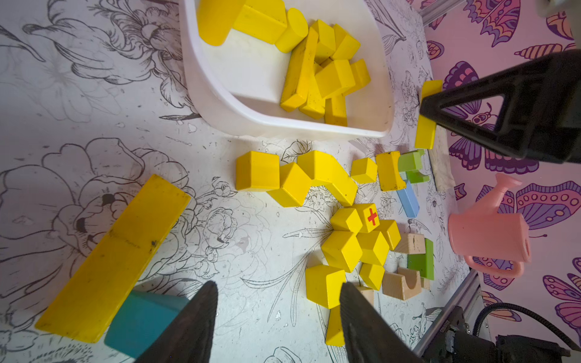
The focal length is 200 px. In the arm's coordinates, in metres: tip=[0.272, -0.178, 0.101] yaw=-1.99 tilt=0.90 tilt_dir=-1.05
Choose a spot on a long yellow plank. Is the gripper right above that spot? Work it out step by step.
Long yellow plank: pixel (79, 314)
Spot straight below the gripper: (214, 264)
Gap right in the picture ~ -0.077 m
Gap up in the picture ~ -0.014 m
Picture right, in the arm's axes = (cos(yaw), sin(yaw)) = (cos(-1.99), sin(-1.99)) = (-0.407, -0.913)
Picture up, in the arm's axes = (-sin(yaw), cos(yaw)) = (0.913, -0.407)
Move = gap right * picture right + gap up * picture up = -0.077 * (-0.407, -0.913) + (-0.014) * (0.913, -0.407) = (0.019, 0.076) m
New position = tip + move = (0.272, -0.178) + (0.019, 0.076) = (0.291, -0.102) m
Distance to move = sqrt(0.019**2 + 0.076**2) = 0.078 m
Lined up (within 0.02 m)? 0.078 >= 0.02, so no
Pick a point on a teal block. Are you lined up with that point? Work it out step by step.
Teal block: pixel (148, 312)
Spot straight below the gripper: (214, 264)
Gap right in the picture ~ -0.045 m
Gap up in the picture ~ -0.020 m
Picture right, in the arm's axes = (cos(yaw), sin(yaw)) = (cos(-1.99), sin(-1.99)) = (-0.407, -0.913)
Picture up, in the arm's axes = (-sin(yaw), cos(yaw)) = (0.913, -0.407)
Move = gap right * picture right + gap up * picture up = -0.045 * (-0.407, -0.913) + (-0.020) * (0.913, -0.407) = (0.000, 0.049) m
New position = tip + move = (0.272, -0.178) + (0.000, 0.049) = (0.272, -0.129) m
Distance to move = sqrt(0.000**2 + 0.049**2) = 0.049 m
Lined up (within 0.02 m)? 0.049 >= 0.02, so no
